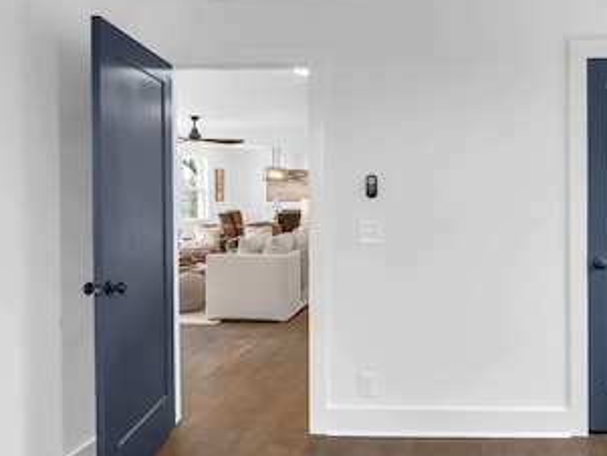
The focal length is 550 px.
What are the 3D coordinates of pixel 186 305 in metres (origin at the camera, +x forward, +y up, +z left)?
(6.48, -0.85, 1.22)

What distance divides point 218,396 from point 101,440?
53.4 inches

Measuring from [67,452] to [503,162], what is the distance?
250 centimetres

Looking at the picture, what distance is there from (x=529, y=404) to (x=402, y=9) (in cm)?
225

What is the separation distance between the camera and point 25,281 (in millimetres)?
2484

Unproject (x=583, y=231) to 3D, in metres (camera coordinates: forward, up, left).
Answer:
(2.72, -0.02, -1.50)

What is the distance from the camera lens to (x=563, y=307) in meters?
2.78

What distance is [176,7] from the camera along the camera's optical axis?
3.21 meters

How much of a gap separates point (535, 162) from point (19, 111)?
238 centimetres

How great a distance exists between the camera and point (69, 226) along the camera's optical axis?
8.89ft

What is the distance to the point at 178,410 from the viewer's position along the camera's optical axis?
11.2ft

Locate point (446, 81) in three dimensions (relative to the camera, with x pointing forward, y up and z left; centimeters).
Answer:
(287, 79, -79)

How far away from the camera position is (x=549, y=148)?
2757 millimetres

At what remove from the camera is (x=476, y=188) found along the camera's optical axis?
9.37ft

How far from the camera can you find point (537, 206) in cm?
279

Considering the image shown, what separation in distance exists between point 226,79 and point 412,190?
3482mm

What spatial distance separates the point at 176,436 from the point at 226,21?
2291 mm

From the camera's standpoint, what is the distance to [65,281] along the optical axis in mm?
2692
